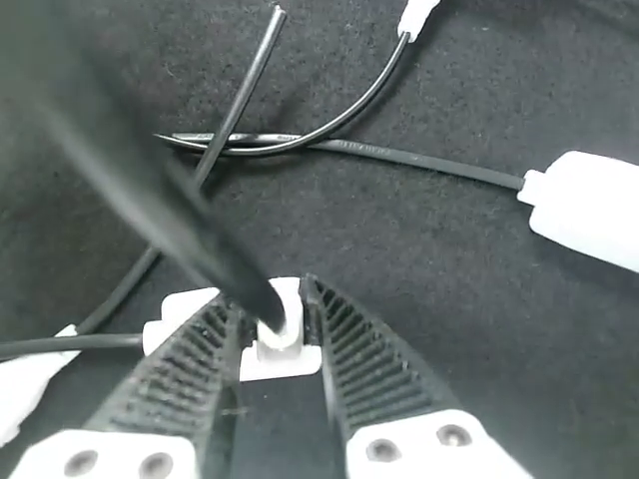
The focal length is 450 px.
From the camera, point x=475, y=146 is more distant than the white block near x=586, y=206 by 2.3 centimetres.
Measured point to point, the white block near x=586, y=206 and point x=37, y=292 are 18.8 centimetres apart.
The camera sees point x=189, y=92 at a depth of 17.3 centimetres.
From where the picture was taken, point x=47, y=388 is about 15.5 centimetres away.
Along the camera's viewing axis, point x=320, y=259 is 16.3 centimetres out.
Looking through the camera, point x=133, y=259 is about 16.2 centimetres away.
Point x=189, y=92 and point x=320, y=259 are 8.1 centimetres apart.
